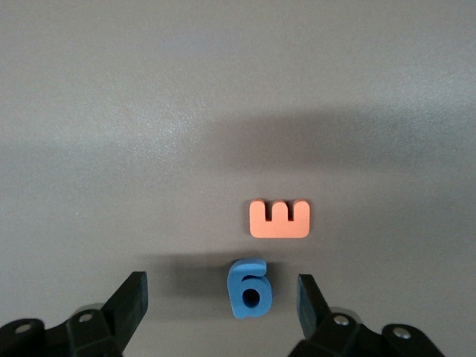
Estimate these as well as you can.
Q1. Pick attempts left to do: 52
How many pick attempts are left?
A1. 52 pick attempts

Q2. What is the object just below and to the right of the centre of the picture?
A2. It is an orange shape like a letter E turned on its side.

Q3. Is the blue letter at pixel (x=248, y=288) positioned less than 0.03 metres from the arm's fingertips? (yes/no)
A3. yes

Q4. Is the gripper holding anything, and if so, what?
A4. No, nothing

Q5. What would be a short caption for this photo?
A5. Orange and blue characters near a black gripper

